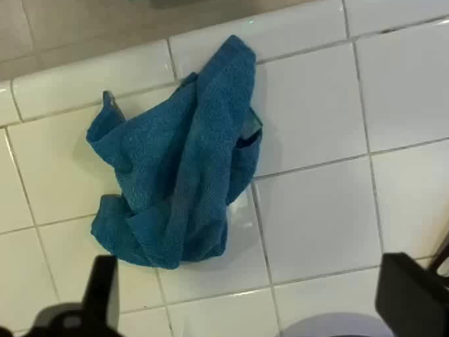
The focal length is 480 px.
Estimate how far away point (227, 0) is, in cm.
133.1
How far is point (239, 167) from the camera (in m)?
0.439
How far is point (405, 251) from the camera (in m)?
0.474
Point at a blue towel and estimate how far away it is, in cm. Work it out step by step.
Pixel: (182, 151)
Opposite edges: (101, 157), (258, 149)
Apparent size = sqrt((258 - 101)^2 + (157 - 149)^2) = 157 px
Physical size: about 14.2 cm
Distance = focal length * physical size / apparent size = 480 * 14.2 / 157 = 43.4 cm
